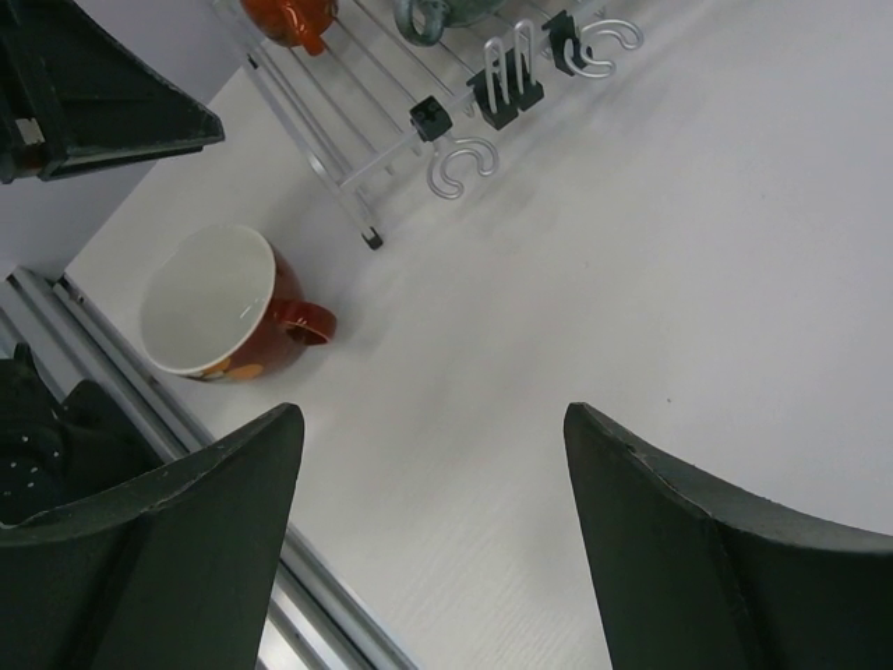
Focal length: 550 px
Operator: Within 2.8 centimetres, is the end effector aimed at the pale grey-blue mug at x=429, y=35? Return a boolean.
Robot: false
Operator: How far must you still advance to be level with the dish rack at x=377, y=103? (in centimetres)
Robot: About 39.0 centimetres along the axis.
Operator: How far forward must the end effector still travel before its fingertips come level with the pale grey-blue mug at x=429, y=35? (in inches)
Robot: Looks like 14.1 inches.
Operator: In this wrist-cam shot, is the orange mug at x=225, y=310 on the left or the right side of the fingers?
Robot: Left, as far as I can tell.
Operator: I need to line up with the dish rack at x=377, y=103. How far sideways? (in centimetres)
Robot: Looks like 5.6 centimetres to the left.
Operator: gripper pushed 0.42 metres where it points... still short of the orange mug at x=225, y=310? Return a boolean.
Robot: false
